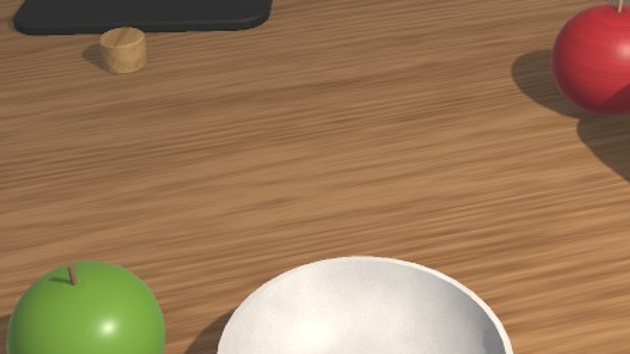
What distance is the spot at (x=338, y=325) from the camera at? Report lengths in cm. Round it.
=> 43 centimetres.
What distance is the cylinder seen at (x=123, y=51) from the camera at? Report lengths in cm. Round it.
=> 65 centimetres.
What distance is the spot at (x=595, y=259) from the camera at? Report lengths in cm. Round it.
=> 47 centimetres.
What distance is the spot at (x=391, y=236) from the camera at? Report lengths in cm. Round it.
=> 50 centimetres.
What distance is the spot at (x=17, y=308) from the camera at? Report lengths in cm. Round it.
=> 38 centimetres.
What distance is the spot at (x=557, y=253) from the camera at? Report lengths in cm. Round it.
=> 48 centimetres.
